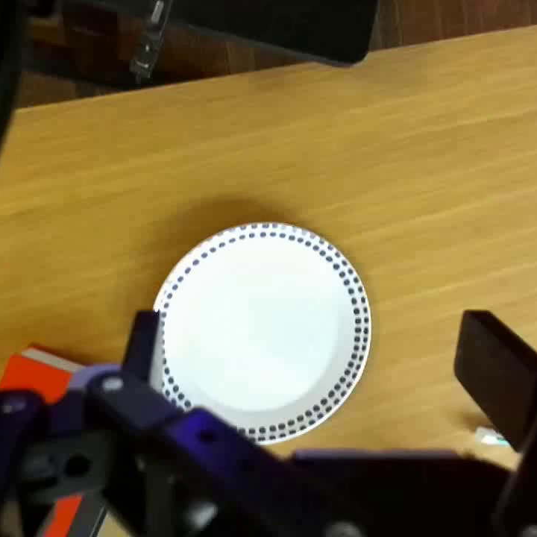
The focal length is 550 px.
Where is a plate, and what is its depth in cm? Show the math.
Position in the image: (262, 303)
Edge pixels: (163, 283), (362, 371)
Span in pixels = √((362 - 163)² + (371 - 283)²) = 218 px
Physical span ≈ 26.5 cm
Distance = focal length · physical span / span in pixels = 550 · 26.5 / 218 = 66.9 cm
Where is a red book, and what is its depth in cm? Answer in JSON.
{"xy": [39, 371], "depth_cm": 56.9}
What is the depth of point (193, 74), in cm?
135.8
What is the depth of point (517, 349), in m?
0.130
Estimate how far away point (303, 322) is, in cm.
65.3
